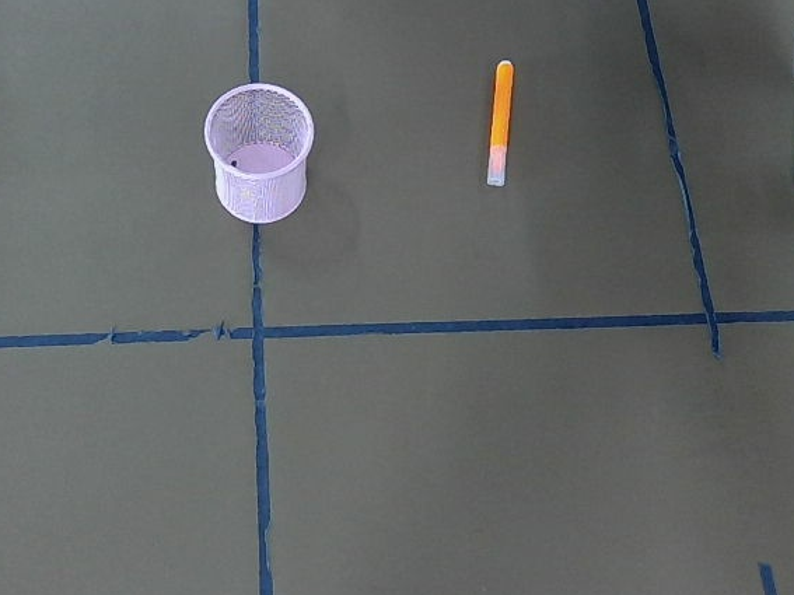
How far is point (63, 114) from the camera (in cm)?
91.8
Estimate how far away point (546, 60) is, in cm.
96.7
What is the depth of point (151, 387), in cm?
81.2
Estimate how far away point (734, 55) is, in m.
0.973
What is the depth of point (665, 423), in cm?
81.7
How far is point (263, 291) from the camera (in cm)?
84.8
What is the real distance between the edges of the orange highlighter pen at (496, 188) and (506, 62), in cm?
13.2
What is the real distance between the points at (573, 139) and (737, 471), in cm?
32.9
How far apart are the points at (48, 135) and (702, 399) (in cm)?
63.2
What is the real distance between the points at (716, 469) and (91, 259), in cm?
56.2
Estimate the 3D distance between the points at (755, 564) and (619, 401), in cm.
16.1
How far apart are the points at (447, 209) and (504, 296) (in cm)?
9.7
